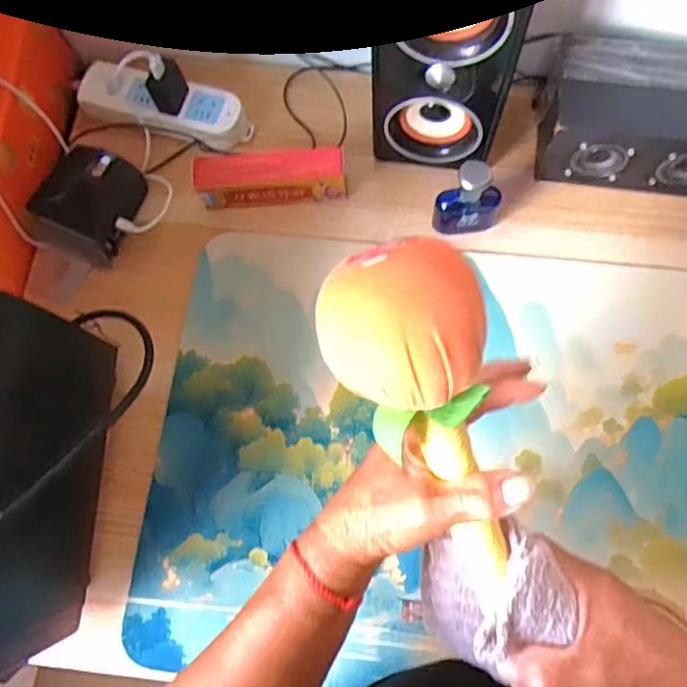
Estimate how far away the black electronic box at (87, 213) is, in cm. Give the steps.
Endpoints: (113, 152), (62, 249)
Real span: about 10.4 cm
Span in pixels = sqrt((113 - 62)^2 + (249 - 152)^2) = 110 px
Focal length: about 580 px
Depth = focal length * real span / span in pixels = 580 * 10.4 / 110 = 54.8 cm
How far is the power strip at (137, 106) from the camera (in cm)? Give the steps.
Endpoints: (77, 88), (253, 130)
Real span: about 18.3 cm
Span in pixels = sqrt((253 - 77)^2 + (130 - 88)^2) = 181 px
Depth = focal length * real span / span in pixels = 580 * 18.3 / 181 = 58.6 cm
